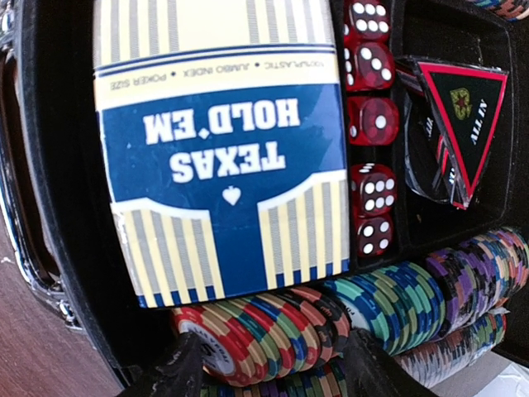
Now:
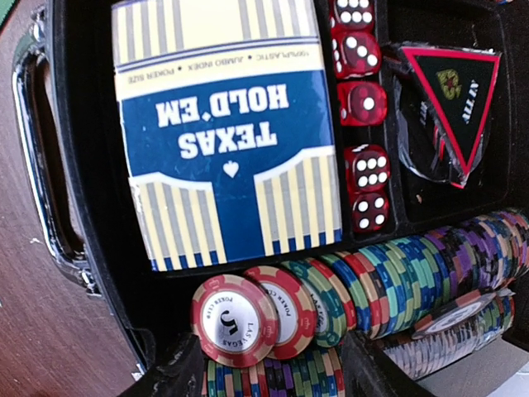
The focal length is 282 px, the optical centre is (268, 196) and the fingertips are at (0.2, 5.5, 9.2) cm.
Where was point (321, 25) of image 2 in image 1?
[335, 32]
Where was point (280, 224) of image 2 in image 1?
[285, 256]
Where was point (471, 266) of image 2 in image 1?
[472, 291]
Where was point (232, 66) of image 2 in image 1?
[236, 74]
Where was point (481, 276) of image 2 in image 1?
[480, 299]
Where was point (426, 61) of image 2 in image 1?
[440, 79]
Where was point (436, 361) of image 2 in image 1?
[433, 378]
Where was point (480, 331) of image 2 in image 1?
[474, 347]
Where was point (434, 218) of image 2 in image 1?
[436, 241]
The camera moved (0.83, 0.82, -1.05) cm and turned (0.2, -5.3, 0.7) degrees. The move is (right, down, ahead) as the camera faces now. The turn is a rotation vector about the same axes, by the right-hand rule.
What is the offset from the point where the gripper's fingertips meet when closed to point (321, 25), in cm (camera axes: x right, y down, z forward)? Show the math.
In image 1: (335, 32)
Lens distortion: large, but it mostly cancels out here
Corrected for the turn = (335, 32) rotated by (-0.2, 5.3, -0.7) degrees = (361, 28)
Parallax in x = 361 - 321 = 40 px
Pixels from centre = 361 - 268 = 93 px
Depth = (focal length * move right - pixels from centre * move ahead) / parallax = (282 * 0.83 - 93 * (-1.05)) / 40 = (234.06 - (-97.65)) / 40 = 331.71 / 40 = 8.3 cm
Right of the camera: about 1.8 cm
Down from the camera: about -5.8 cm
Offset = (right, down, depth) - fingertips = (1.8, -5.8, 8.3) - (0.2, 5.5, 9.2) = (1.6, -11.3, -0.9) cm
If I closed now, would that point be between the fingertips? no
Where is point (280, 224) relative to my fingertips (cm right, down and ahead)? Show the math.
In image 1: (285, 256)
Lens distortion: small
Corrected for the turn = (285, 256) rotated by (-0.2, 5.3, -0.7) degrees = (312, 257)
Parallax in y = 257 - 224 = 33 px
Pixels from centre = 257 - 196 = 61 px
Depth = (focal length * move down - pixels from centre * move ahead) / parallax = (282 * 0.82 - 61 * (-1.05)) / 33 = (231.24 - (-64.05)) / 33 = 295.29 / 33 = 8.9 cm
Right of the camera = (x - centre x) * depth / focal length = (280 - 268) * 8.9 / 282 = 0.4 cm
Down from the camera = (y - centre y) * depth / focal length = (224 - 196) * 8.9 / 282 = 0.9 cm
Offset = (right, down, depth) - fingertips = (0.4, 0.9, 8.9) - (0.2, 5.5, 9.2) = (0.2, -4.6, -0.3) cm
If I closed now, would that point be between the fingertips? no
